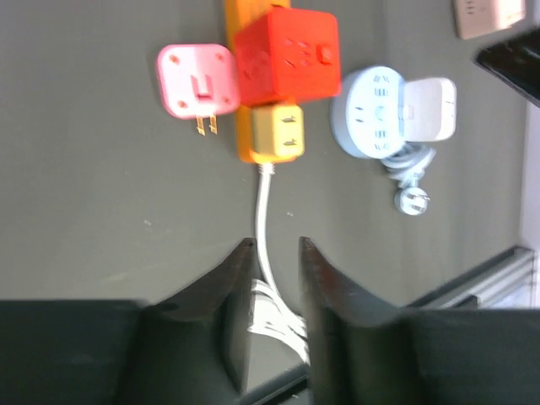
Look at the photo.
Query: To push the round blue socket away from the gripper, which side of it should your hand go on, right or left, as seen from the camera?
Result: left
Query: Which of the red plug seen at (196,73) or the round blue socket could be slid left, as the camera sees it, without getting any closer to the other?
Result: the red plug
